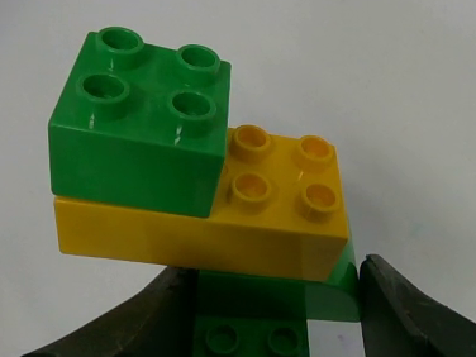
A grasp on the blocky green lego at pixel (138, 122) requires a jaw opening of about 3.2 centimetres.
Looking through the camera, the yellow lego at pixel (276, 223) is about 11.3 centimetres away.
From the viewpoint of this photo, the blocky green lego at pixel (138, 122) is 9.5 centimetres away.
